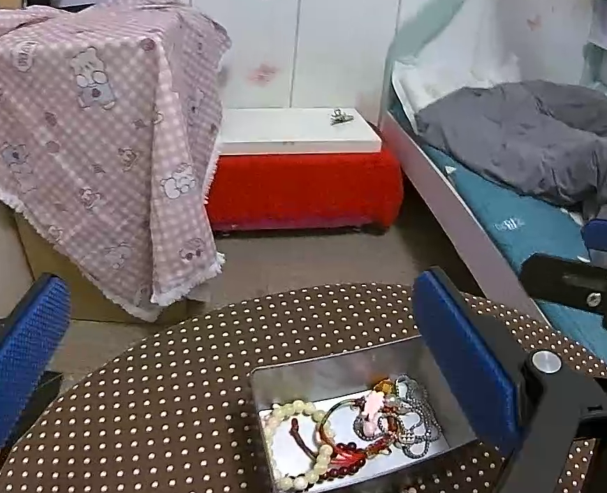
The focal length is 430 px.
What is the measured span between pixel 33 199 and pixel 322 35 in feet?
3.784

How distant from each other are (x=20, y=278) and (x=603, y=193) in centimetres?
159.9

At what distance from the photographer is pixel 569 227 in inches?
41.15

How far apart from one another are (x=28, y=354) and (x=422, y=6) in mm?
1741

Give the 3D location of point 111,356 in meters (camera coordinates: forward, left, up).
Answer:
(1.100, 0.517, -0.329)

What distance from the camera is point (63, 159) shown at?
830 millimetres

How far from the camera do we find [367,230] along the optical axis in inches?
66.37

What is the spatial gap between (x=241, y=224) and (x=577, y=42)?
1.806m

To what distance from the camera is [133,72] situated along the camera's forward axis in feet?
2.463

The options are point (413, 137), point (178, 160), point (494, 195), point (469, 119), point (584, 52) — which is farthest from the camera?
point (584, 52)

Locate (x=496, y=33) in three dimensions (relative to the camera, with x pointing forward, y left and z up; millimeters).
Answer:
(1556, -862, 846)

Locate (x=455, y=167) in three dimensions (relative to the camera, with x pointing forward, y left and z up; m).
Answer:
(1.261, -0.471, 0.222)

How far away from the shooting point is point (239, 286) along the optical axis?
1390 millimetres

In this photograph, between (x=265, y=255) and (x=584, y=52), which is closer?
(x=265, y=255)

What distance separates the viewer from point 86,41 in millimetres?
706

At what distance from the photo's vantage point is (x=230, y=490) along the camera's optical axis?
0.264 m

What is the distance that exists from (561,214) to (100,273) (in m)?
1.252

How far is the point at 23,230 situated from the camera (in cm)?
95.6

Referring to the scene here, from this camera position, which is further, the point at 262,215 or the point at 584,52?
the point at 584,52

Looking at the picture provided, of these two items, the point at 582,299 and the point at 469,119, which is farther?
the point at 469,119

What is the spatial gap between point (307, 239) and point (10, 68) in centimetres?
115.8

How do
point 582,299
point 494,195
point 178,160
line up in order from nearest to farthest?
1. point 582,299
2. point 178,160
3. point 494,195

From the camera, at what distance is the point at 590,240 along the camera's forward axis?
223 millimetres
